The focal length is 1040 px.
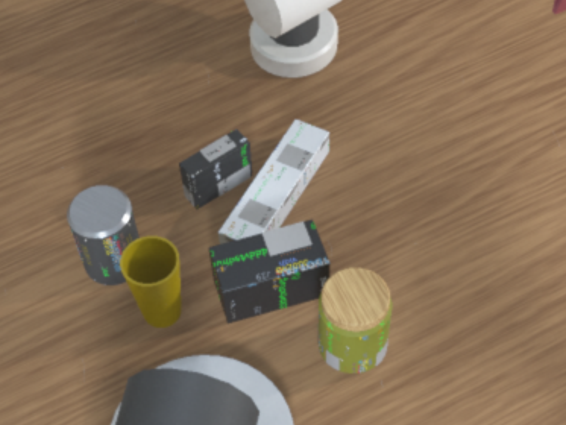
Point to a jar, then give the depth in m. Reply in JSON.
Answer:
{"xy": [354, 321], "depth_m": 1.079}

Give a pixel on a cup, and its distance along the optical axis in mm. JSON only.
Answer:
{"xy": [152, 267], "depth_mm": 1186}

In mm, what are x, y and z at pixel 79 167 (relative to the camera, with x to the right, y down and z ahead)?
(-265, -59, 1349)

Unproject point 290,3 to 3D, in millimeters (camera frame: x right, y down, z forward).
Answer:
(8, -259, 1326)

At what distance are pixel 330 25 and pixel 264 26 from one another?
0.329 feet

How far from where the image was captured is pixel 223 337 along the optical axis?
1.196 m

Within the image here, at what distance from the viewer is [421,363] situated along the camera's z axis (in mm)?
1171

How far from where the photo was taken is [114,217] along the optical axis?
1.165 meters

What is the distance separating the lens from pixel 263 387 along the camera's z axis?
3.742 ft

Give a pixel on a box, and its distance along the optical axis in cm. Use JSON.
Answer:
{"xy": [269, 270], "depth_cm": 116.1}

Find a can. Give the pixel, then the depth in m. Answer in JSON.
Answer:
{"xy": [102, 231], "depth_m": 1.154}

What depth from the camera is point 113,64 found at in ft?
4.765

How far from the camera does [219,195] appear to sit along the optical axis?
4.303 ft

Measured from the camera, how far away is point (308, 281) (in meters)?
1.184

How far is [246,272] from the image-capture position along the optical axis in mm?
1161
